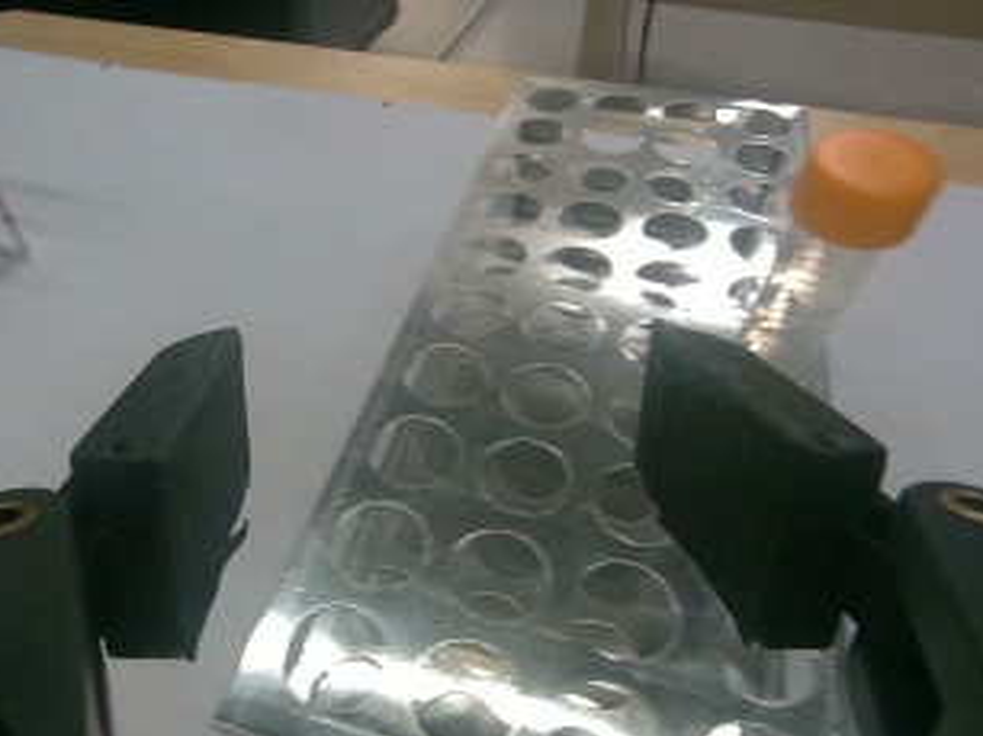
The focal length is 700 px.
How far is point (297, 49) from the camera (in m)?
0.499
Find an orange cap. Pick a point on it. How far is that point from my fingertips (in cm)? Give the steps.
Where the fingertips would meet: at (449, 426), depth ≈ 11.2 cm
Orange cap: at (868, 181), depth ≈ 11.6 cm
Ahead = object depth - fingertip depth = 11.6 - 11.2 = 0.4 cm
Right of the fingertips ≈ 7.1 cm
Down from the fingertips ≈ -4.1 cm
Distance = √(ahead² + right² + down²) = √(0.4² + 7.1² + (-4.1)²) = 8.2 cm
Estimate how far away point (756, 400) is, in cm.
7.9
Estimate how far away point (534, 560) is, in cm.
13.4
